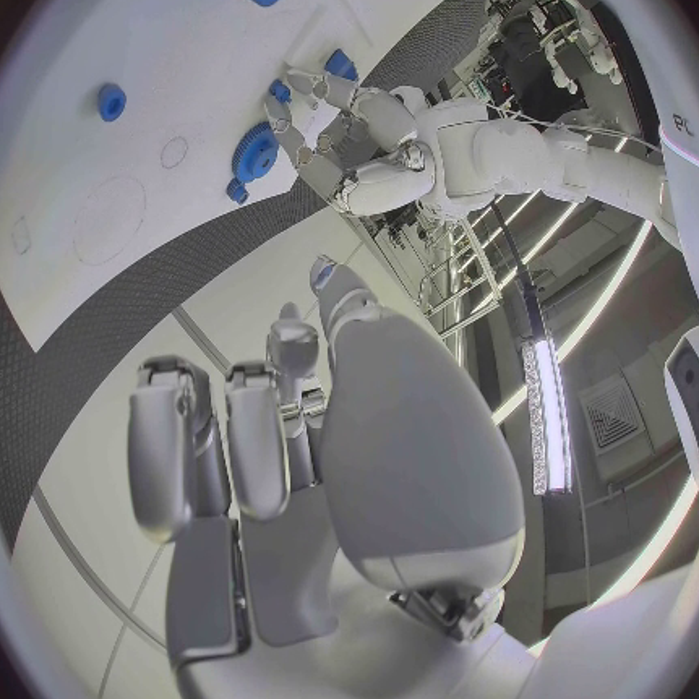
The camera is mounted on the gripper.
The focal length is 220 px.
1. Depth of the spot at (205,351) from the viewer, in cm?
89.4 cm.
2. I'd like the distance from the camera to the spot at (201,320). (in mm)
889 mm.
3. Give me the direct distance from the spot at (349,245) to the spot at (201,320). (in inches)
35.3 in.
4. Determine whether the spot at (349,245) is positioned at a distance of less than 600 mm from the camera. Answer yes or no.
No.
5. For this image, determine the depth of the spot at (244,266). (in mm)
993 mm.
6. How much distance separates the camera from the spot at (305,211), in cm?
53.7 cm.
